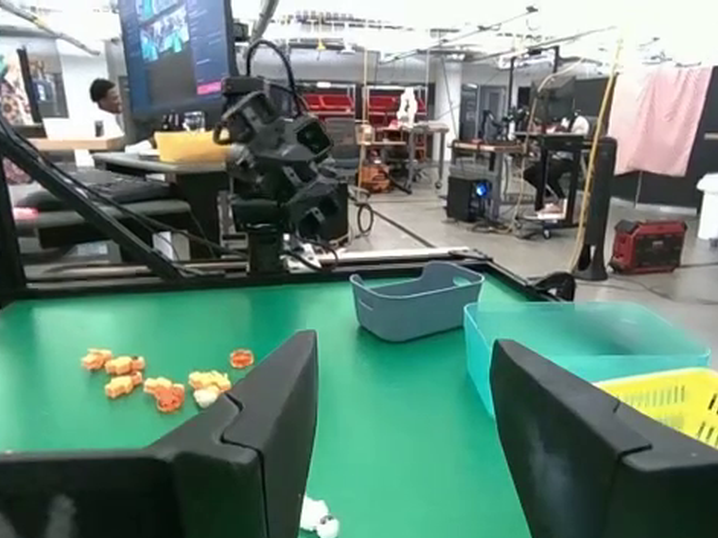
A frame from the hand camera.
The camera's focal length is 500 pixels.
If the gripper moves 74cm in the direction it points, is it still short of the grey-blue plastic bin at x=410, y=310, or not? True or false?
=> false
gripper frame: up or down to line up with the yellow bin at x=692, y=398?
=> In the gripper's frame, the vertical direction toward the yellow bin at x=692, y=398 is down.
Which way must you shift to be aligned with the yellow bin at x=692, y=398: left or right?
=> The answer is right.
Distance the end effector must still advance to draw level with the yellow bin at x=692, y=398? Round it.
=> Roughly 0.23m ahead of the tips.
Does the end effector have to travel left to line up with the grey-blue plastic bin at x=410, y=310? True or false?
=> false
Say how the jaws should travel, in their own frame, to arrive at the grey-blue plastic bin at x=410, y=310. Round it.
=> The gripper should go 0.05m to the right, 0.17m down and 0.40m forward.
